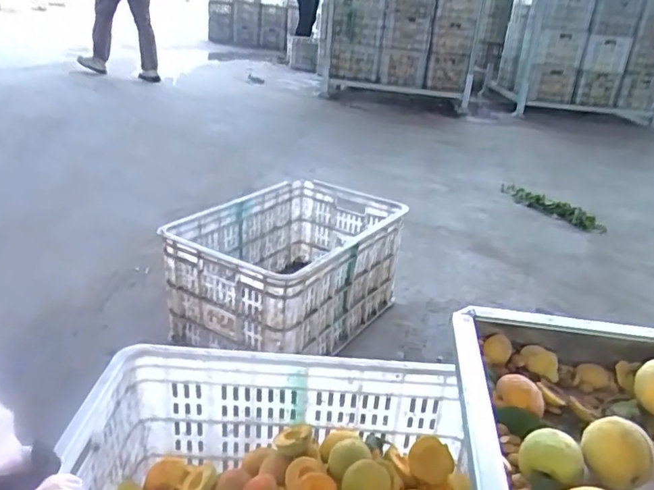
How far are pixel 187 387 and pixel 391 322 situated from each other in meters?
0.727

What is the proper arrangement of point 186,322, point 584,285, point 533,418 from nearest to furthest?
point 533,418 → point 186,322 → point 584,285

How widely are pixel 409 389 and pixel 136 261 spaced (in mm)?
1096

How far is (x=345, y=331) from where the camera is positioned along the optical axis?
130.6 cm

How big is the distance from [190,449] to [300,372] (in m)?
0.234

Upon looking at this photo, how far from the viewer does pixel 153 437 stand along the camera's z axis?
0.846 metres

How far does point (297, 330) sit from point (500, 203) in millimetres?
1550

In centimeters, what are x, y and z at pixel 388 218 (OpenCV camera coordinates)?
(16.5, -7.1, 141.8)

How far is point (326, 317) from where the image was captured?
3.923 feet

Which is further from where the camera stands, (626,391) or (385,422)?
(385,422)

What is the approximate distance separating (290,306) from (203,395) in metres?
0.268

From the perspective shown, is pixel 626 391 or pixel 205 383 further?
pixel 205 383

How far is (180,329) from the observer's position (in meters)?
1.246

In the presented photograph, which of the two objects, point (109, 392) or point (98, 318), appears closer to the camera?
point (109, 392)

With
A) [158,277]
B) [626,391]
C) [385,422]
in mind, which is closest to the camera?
[626,391]

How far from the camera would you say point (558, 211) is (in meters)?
2.281

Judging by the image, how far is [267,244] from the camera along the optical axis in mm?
1527

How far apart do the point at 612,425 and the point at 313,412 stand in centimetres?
48.3

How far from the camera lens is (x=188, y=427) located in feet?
2.764

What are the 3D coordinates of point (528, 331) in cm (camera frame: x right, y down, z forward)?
(21.8, 9.4, 56.8)

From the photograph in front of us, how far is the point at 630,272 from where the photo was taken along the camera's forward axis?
190.6 cm

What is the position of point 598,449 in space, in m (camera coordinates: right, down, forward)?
(0.222, 0.167, 0.427)

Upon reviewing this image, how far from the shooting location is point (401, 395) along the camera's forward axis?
2.635 ft
